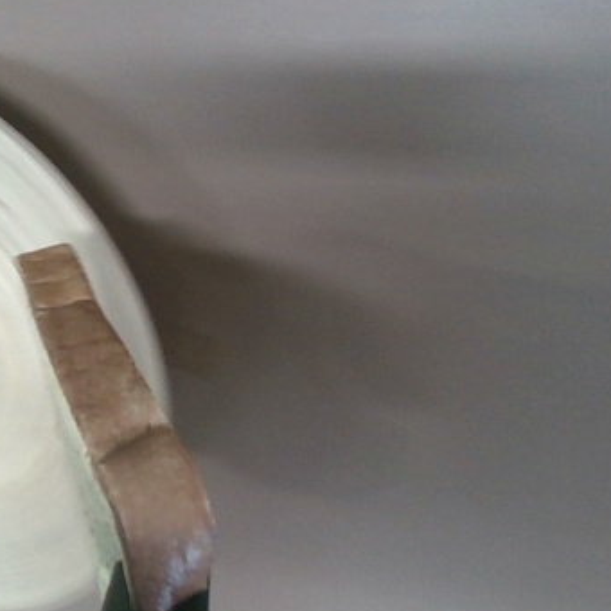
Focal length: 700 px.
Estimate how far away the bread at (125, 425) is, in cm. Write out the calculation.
Physical size ≈ 1.8 cm
Edges: (84, 440), (164, 412)
Size in pixels = sqrt((164 - 84)^2 + (440 - 412)^2) = 85 px
Distance from the camera = focal length * physical size / size in pixels = 700 * 1.8 / 85 = 14.8 cm
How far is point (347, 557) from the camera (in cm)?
36.2
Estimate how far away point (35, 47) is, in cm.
29.5
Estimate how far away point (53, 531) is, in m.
0.374
